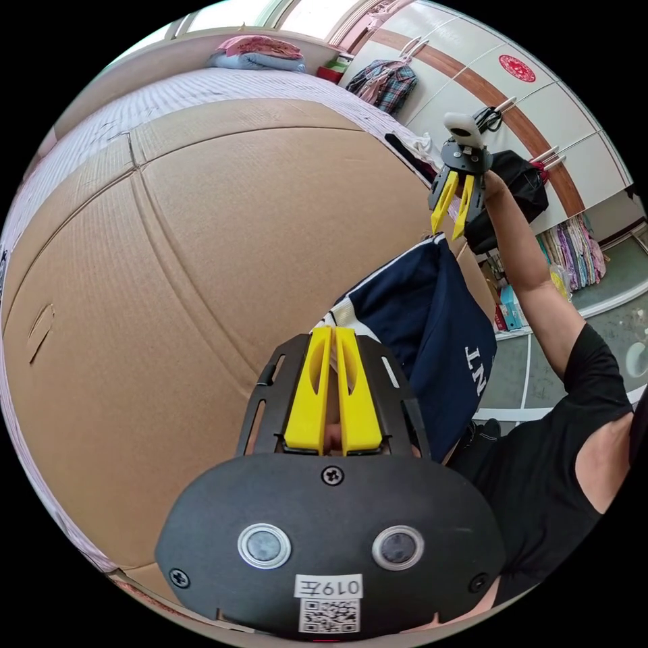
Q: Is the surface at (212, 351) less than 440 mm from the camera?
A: Yes.
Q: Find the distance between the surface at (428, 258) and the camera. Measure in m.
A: 0.327 m.
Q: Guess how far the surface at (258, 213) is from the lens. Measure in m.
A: 0.247 m.
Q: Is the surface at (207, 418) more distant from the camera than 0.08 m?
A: Yes.
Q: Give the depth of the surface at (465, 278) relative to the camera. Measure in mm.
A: 483 mm.
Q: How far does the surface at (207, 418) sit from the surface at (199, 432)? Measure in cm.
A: 2.0 cm.
